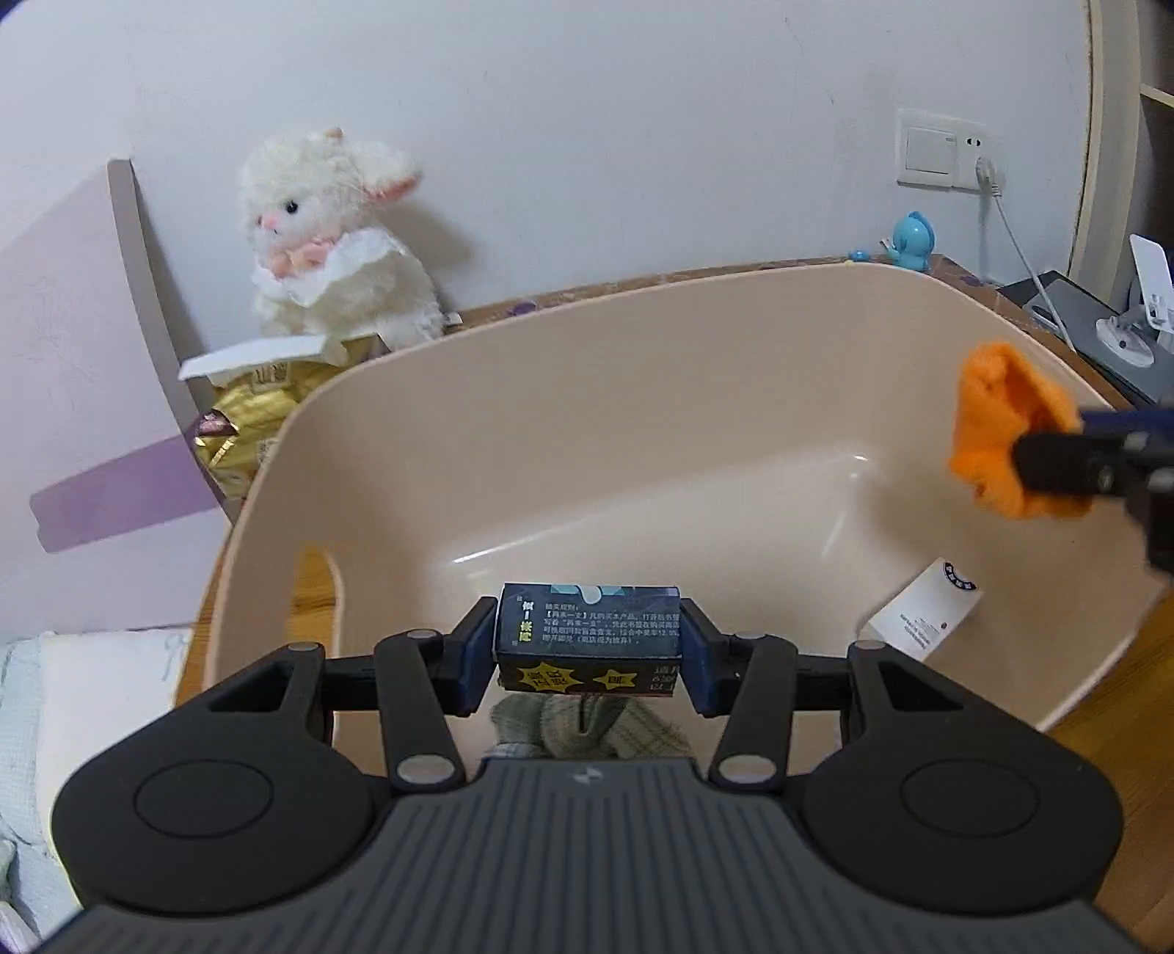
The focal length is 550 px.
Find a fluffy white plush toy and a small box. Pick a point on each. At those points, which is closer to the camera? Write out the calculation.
Fluffy white plush toy: pixel (332, 273), depth ≈ 34.1 cm
Small box: pixel (605, 641), depth ≈ 13.3 cm
Comparison: 13.3 < 34.1
Closer to the camera: small box
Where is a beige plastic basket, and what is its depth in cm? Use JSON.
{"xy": [743, 442], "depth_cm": 27.9}
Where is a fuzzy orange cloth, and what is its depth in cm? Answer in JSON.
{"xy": [1004, 398], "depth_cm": 12.4}
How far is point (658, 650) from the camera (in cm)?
13.0
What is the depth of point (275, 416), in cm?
32.2
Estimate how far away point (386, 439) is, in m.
0.227
